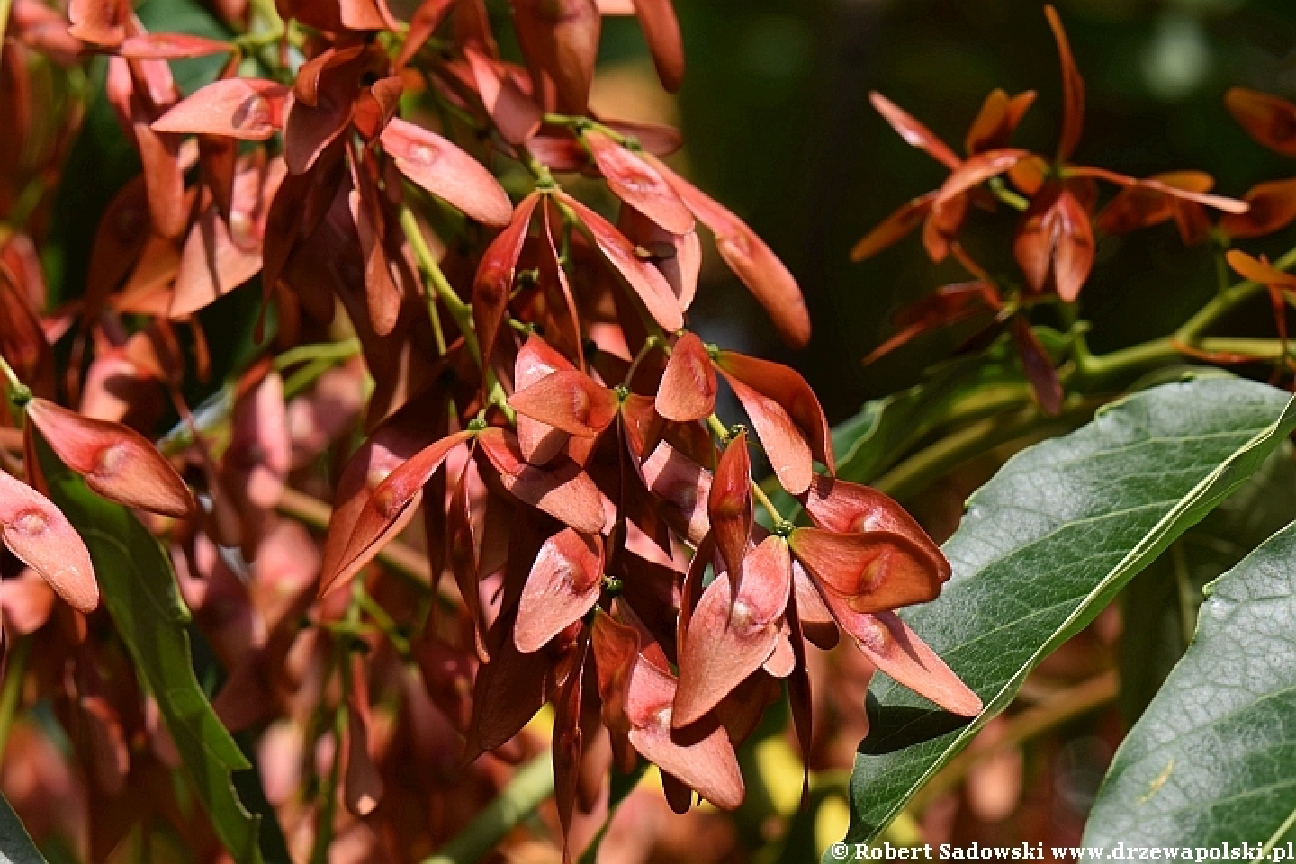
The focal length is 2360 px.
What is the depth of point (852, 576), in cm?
36.1
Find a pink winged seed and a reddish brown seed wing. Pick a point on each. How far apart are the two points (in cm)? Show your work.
Pink winged seed: at (112, 459), depth ≈ 40.0 cm
Reddish brown seed wing: at (733, 630), depth ≈ 35.2 cm
Offset in the image plane ≈ 10.6 cm
Depth offset = 40.0 - 35.2 = 4.8 cm
Distance = sqrt(offset in the image plane^2 + depth offset^2) = sqrt(10.6^2 + 4.8^2) = 11.6 cm
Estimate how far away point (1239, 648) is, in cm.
37.6
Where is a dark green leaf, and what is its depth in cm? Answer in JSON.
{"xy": [1061, 560], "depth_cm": 40.6}
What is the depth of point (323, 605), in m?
0.495
